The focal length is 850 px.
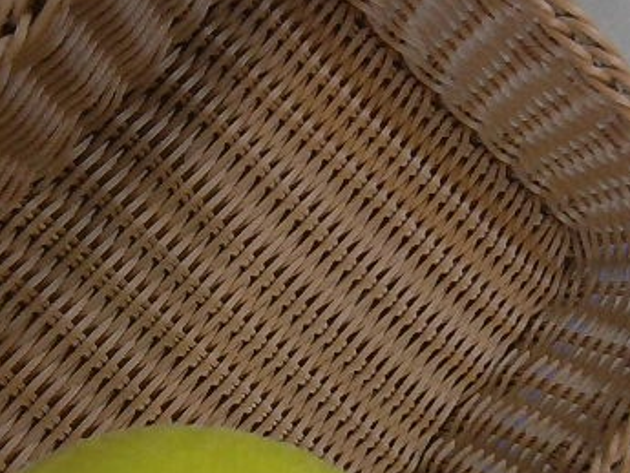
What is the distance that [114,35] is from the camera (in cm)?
27.7

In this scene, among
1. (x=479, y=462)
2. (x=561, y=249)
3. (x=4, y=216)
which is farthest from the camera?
(x=561, y=249)

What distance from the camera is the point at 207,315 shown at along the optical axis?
12.13 inches

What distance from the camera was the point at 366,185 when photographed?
32.3cm

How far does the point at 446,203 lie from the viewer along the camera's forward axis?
331mm

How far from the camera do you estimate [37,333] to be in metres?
0.291

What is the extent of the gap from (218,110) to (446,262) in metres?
0.104

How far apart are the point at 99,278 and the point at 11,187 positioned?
0.135ft

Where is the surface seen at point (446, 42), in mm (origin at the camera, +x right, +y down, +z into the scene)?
(48, -71, 313)

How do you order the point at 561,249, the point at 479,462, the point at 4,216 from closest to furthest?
the point at 4,216
the point at 479,462
the point at 561,249

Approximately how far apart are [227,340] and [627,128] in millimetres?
161

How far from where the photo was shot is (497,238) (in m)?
0.338

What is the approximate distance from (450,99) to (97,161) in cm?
13.3

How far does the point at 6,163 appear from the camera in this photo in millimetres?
274

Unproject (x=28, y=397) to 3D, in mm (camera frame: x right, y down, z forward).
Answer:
(-96, 54, 287)

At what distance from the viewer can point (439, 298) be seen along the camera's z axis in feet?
1.080

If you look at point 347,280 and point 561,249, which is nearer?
point 347,280

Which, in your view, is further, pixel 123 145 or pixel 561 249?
pixel 561 249

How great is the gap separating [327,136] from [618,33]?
14.2 centimetres

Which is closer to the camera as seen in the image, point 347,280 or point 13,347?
point 13,347

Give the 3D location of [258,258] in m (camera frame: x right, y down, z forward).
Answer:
(-0.021, 0.008, 0.312)

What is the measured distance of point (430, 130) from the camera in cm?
33.1
